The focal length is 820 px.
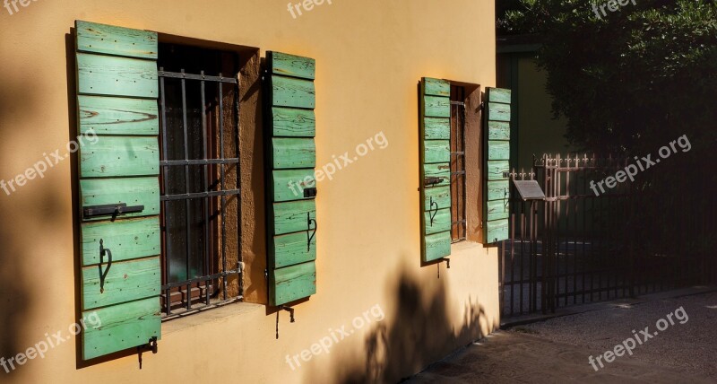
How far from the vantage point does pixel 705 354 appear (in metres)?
7.51

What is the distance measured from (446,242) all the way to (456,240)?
77cm

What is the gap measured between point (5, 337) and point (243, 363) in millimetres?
1552

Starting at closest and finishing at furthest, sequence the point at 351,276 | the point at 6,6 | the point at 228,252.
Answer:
the point at 6,6 → the point at 228,252 → the point at 351,276

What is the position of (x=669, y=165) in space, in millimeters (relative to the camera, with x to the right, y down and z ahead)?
(4318, -367, 11383)

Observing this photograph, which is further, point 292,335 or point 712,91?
point 712,91

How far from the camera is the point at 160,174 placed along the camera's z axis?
429 centimetres

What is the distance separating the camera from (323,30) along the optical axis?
5246 millimetres

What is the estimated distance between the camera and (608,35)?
1193cm

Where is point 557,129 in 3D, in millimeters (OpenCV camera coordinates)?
(3994, -1253, 16516)

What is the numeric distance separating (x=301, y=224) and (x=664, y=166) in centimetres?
796

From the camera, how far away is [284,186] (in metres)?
4.76

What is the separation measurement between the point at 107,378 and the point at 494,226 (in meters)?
4.73

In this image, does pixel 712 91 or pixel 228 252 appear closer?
pixel 228 252

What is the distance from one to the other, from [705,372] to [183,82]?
507 cm

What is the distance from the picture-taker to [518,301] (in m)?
10.5

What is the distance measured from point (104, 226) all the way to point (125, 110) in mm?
528

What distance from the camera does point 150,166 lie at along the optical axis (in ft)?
12.5

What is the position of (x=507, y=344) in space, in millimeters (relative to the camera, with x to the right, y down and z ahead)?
(1394, 1419, 7668)

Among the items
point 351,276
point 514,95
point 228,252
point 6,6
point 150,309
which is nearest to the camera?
point 6,6

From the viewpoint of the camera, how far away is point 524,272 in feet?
43.1

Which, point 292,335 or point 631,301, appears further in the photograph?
point 631,301

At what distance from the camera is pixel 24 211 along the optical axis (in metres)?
3.34
